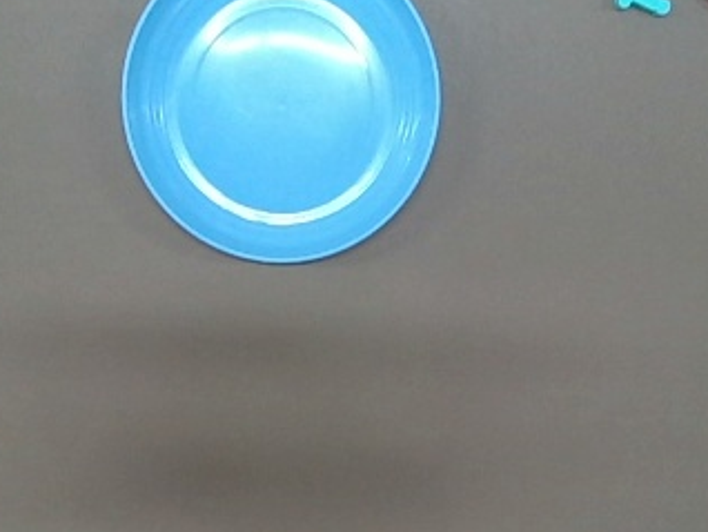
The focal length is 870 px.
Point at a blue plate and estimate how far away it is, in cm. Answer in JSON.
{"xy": [279, 67], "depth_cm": 54.6}
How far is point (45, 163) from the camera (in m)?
0.569
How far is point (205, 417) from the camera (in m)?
0.617
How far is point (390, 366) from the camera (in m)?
0.606
